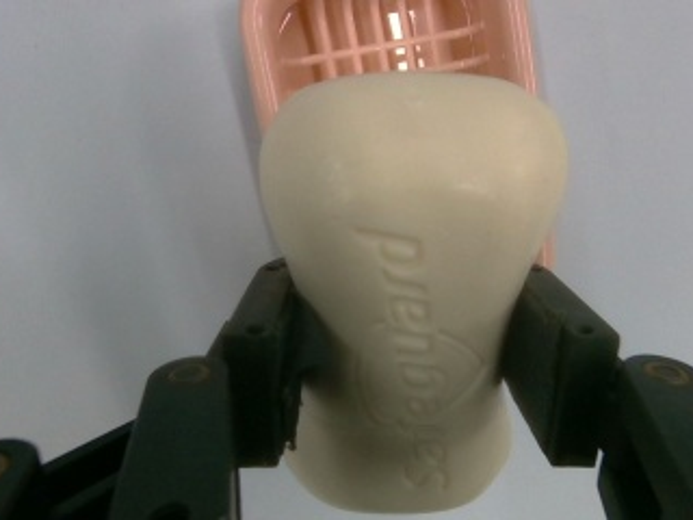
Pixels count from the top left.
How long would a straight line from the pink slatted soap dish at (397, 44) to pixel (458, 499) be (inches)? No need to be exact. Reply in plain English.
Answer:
About 6 inches apart.
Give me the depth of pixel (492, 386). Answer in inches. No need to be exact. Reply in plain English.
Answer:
Its depth is about 4 inches.
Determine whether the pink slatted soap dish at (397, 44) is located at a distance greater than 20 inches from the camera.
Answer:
No.
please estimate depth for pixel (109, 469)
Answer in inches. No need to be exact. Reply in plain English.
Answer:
Somewhere near 3 inches.
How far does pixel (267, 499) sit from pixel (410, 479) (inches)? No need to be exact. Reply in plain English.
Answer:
Looks like 5 inches.
